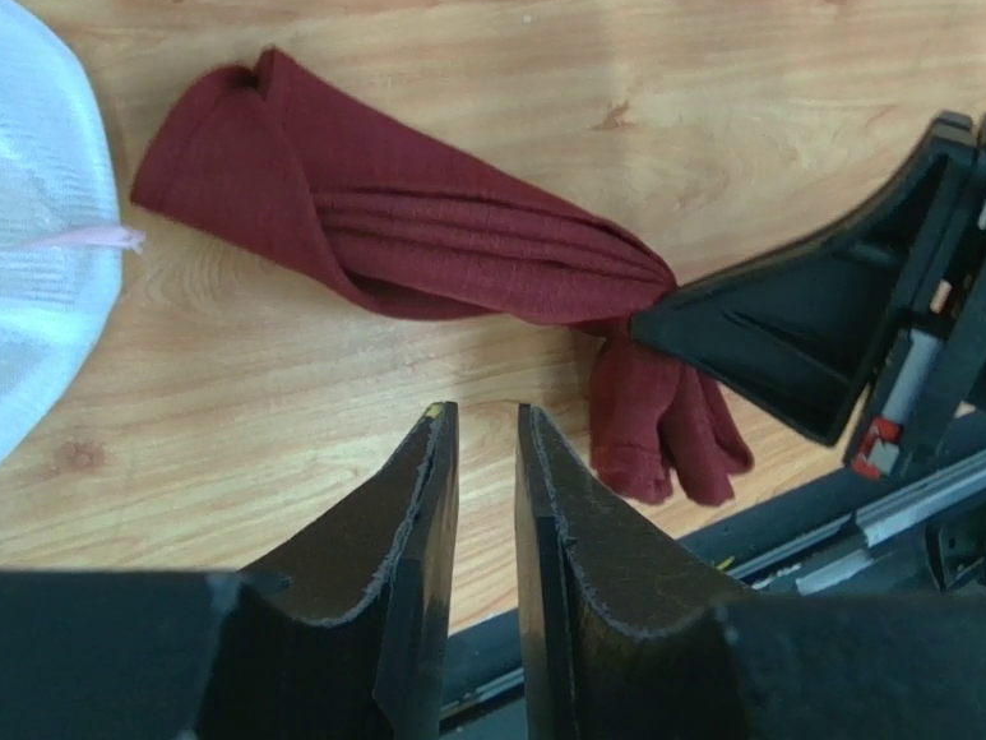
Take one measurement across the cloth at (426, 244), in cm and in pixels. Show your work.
Real size ≈ 24.6 cm
Endpoints: (182, 98), (735, 429)
Size in pixels = sqrt((735 - 182)^2 + (429 - 98)^2) = 644 px
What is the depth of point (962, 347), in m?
0.220
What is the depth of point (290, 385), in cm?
31.9
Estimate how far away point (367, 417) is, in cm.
33.3
